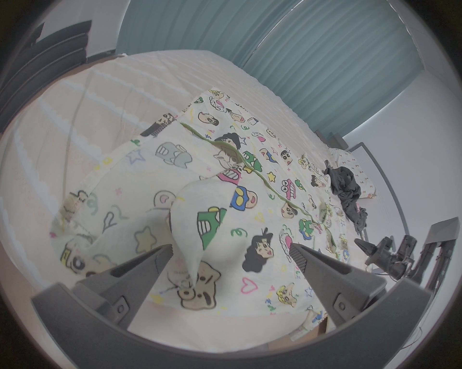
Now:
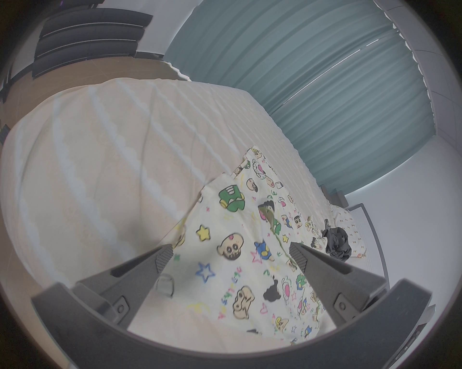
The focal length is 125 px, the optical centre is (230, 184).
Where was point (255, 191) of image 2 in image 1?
[214, 124]
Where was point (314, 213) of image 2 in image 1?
[310, 154]
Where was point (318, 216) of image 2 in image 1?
[316, 157]
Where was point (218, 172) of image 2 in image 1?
[159, 113]
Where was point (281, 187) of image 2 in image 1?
[256, 122]
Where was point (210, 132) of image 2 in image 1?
[151, 84]
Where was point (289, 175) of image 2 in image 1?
[270, 115]
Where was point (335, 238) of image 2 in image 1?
[340, 177]
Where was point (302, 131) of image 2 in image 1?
[280, 77]
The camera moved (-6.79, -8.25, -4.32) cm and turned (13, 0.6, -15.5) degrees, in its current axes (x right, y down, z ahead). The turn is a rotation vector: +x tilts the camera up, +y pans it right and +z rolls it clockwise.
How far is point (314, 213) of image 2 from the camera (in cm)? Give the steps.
Same point in image 1: (310, 154)
Lens distortion: too large to triangulate
Depth by eye ≈ 61.9 cm
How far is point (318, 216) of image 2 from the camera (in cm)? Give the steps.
Same point in image 1: (316, 157)
Lens distortion: too large to triangulate
Depth by eye ≈ 66.3 cm
